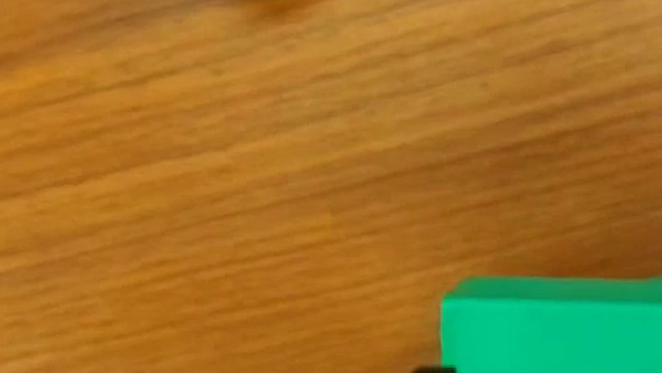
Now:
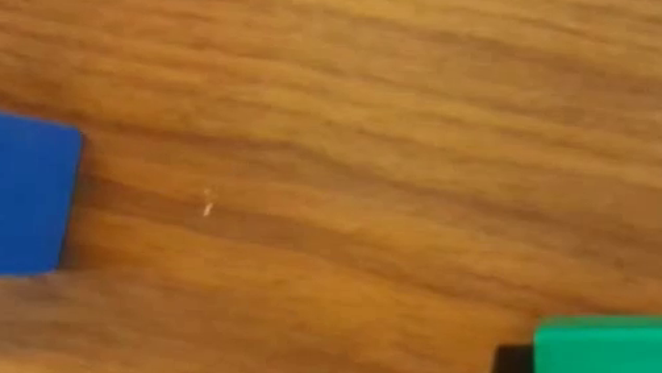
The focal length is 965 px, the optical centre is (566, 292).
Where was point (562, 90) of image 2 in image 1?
out of view
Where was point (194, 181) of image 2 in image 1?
out of view
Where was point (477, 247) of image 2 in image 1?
out of view
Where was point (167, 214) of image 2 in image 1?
out of view
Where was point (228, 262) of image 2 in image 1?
out of view
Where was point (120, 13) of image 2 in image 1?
out of view
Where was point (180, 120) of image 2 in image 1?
out of view
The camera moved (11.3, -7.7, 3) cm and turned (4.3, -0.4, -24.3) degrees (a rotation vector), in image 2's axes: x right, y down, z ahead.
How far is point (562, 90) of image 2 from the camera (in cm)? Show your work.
In image 1: out of view, so can't triangulate
Estimated depth ≈ 18.2 cm
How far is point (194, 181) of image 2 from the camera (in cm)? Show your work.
In image 1: out of view, so can't triangulate
Estimated depth ≈ 19.2 cm
